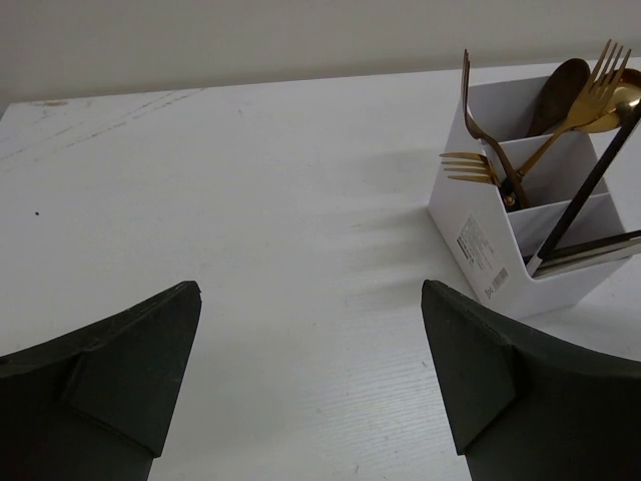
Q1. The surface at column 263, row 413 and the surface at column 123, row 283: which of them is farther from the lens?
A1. the surface at column 123, row 283

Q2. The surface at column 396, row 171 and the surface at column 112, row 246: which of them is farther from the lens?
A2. the surface at column 396, row 171

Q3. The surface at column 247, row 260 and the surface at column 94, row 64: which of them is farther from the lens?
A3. the surface at column 94, row 64

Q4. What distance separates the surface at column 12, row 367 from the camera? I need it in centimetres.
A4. 7.1cm

